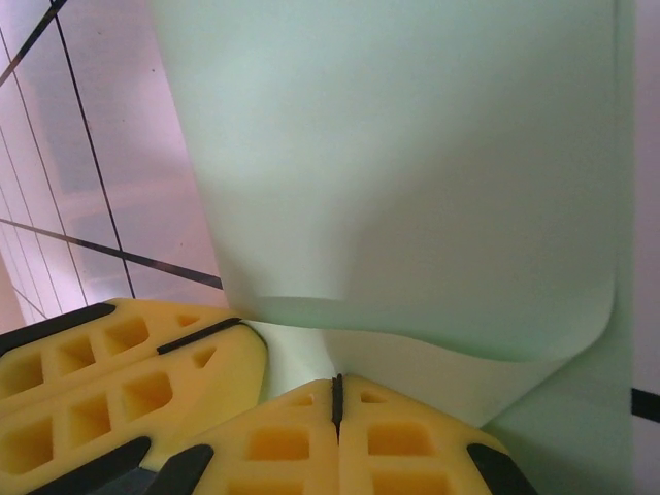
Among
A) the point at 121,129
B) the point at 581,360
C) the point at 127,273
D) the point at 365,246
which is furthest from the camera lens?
the point at 127,273

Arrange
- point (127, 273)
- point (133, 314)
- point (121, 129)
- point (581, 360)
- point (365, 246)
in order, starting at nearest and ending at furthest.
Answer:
1. point (581, 360)
2. point (365, 246)
3. point (133, 314)
4. point (121, 129)
5. point (127, 273)

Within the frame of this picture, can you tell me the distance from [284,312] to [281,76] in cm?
5.6

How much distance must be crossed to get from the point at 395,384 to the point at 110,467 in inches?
2.30

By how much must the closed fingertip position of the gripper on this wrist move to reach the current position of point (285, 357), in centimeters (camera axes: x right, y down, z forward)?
(-1.4, -0.6, 1.6)

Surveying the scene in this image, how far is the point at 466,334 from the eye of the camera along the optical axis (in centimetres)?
6.8

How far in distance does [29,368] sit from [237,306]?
0.053 meters

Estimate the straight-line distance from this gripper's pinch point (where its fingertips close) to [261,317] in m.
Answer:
0.033

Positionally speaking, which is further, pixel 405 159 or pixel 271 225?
pixel 271 225

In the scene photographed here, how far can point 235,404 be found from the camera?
101 millimetres

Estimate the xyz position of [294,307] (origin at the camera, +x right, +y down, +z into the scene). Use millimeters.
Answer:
(-9, 14, 101)

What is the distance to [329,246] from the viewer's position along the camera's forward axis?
8.6 centimetres

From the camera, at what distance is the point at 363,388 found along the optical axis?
0.274 feet

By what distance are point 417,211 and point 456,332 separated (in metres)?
0.022

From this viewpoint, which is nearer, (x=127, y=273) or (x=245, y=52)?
(x=245, y=52)

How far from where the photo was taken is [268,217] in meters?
0.098

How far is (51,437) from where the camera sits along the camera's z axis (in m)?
0.087

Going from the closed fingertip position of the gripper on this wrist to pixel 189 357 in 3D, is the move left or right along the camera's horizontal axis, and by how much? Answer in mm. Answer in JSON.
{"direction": "left", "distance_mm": 36}

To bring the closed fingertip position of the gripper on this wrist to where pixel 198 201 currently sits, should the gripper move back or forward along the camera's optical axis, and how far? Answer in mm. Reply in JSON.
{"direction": "forward", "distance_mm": 26}

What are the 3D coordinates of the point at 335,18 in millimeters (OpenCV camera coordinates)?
(1, -39, 68)

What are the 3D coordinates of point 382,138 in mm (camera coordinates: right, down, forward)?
(9, -19, 69)

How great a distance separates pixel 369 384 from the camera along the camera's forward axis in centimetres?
8.5

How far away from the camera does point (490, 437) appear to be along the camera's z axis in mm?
64

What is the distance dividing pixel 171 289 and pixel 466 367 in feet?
0.389

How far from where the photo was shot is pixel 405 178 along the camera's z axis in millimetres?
68

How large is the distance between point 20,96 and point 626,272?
0.297 meters

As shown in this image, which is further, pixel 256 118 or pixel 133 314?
pixel 133 314
